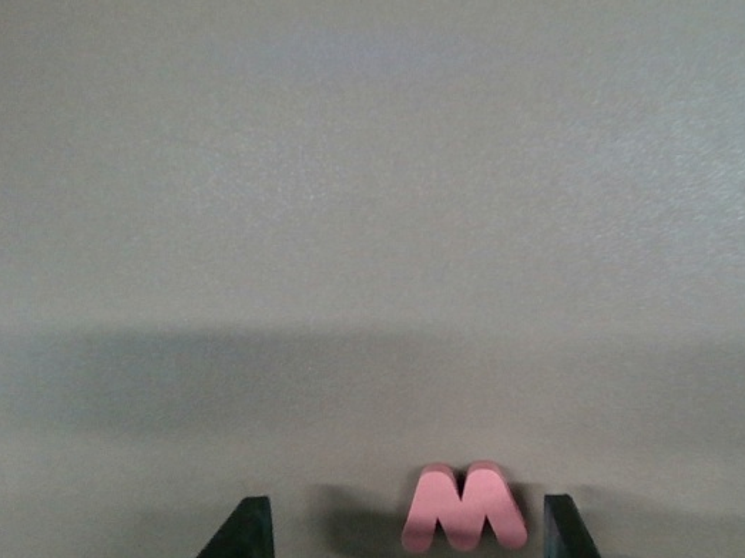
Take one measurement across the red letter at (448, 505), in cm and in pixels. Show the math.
Real size ≈ 3.0 cm
Opposite edges: (411, 507), (516, 504)
Size in the image = √((516 − 411)² + (507 − 504)²) = 105 px
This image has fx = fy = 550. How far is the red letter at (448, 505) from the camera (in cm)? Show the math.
Distance = focal length × real size ÷ size in the image = 550 × 3.0 ÷ 105 = 15.7 cm
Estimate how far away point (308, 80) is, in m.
0.16
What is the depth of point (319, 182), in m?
0.16
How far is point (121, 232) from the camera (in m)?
0.17
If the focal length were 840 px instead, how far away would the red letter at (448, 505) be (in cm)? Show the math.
Distance = focal length × real size ÷ size in the image = 840 × 3.0 ÷ 105 = 24.0 cm
